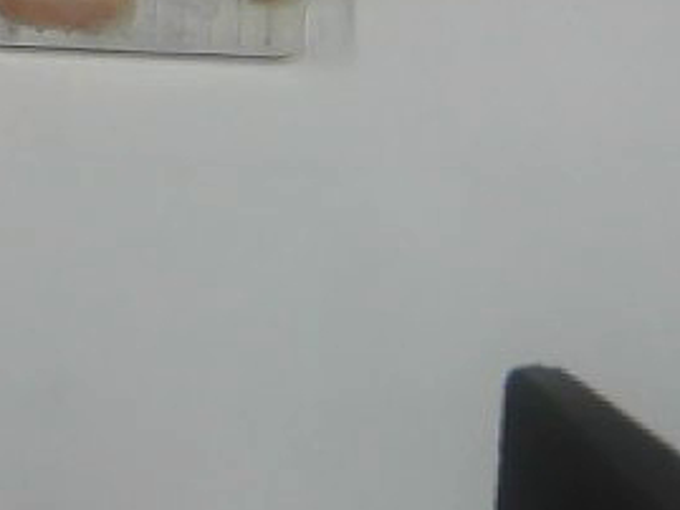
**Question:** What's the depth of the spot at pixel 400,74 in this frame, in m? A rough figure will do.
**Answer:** approximately 0.47 m

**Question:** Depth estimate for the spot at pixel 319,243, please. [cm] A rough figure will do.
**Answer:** approximately 42 cm

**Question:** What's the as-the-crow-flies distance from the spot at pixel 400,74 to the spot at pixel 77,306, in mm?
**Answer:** approximately 152 mm

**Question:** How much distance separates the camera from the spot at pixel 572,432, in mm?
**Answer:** approximately 108 mm

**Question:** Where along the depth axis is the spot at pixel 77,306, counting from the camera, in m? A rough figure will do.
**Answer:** approximately 0.40 m

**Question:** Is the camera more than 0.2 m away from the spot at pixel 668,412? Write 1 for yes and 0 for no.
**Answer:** 1

